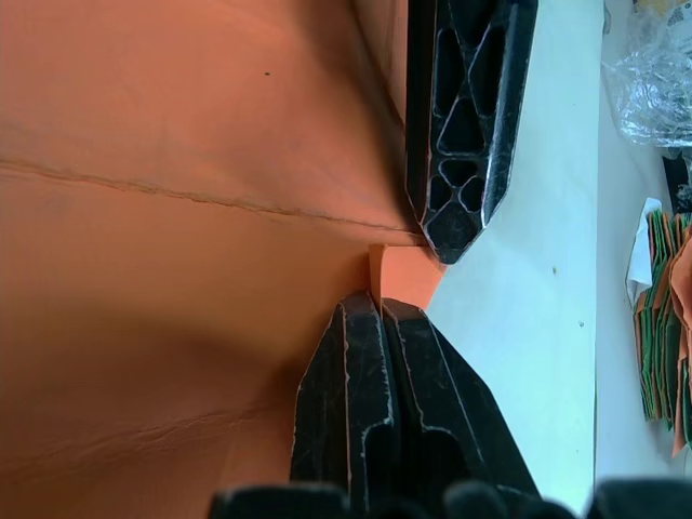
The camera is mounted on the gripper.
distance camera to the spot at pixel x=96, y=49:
0.073 meters
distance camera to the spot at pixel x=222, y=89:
0.089 meters
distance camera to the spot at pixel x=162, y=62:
0.081 meters
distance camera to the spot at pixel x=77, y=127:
0.070 meters
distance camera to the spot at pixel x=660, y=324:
0.268 meters
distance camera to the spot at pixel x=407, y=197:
0.122 meters
